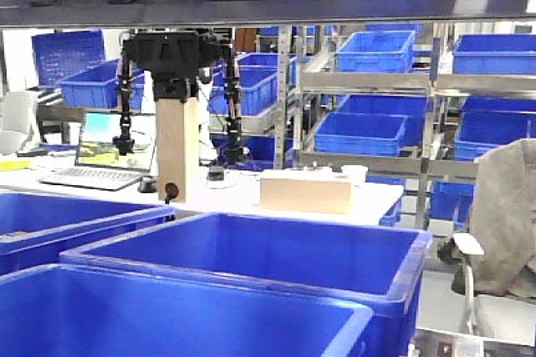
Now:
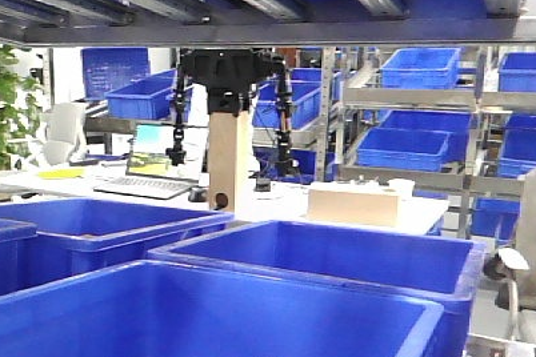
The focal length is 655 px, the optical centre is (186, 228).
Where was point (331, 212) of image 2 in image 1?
[283, 201]
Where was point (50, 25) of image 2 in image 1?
out of view
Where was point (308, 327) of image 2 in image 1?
[231, 334]
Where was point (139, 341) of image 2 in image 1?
[50, 354]
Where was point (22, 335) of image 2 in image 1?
out of view
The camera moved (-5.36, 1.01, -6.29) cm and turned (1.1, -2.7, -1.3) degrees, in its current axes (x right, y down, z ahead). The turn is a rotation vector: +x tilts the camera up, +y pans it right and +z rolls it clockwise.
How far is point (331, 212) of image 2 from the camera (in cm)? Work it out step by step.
In image 1: (283, 201)
Lens distortion: small
With the camera's turn undone = (283, 201) rotated by (-1.1, 2.7, 1.3) degrees = (315, 216)
Shift in x = 315 - 331 = -16 px
Pixels from centre = 315 - 186 = 129 px
Depth = (focal length * move right - pixels from centre * move ahead) / shift = (655 * (-5.36) - 129 * (-6.29)) / (-16) = (-3510.8 - (-811.41)) / (-16) = -2699.39 / (-16) = 168.7 cm
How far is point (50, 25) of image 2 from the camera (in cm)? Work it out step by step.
In image 1: out of view, so can't triangulate
Depth ≈ 111.7 cm
